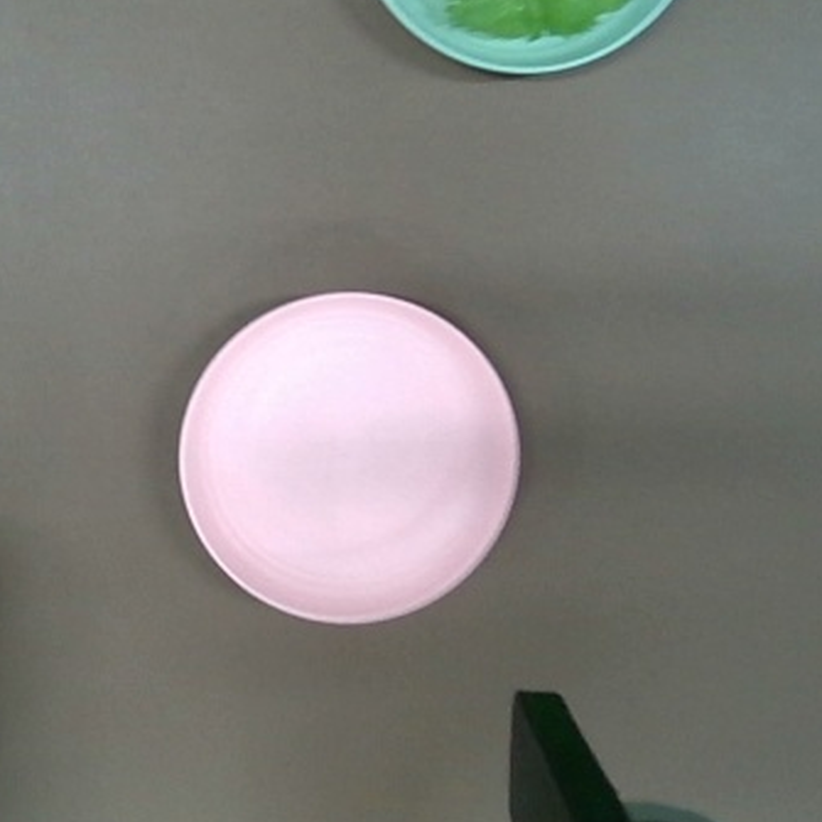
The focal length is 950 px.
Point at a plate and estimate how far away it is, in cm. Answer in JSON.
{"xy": [349, 452], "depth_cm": 58.6}
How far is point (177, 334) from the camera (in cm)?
57.5
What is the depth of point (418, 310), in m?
0.56
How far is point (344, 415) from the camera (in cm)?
58.2
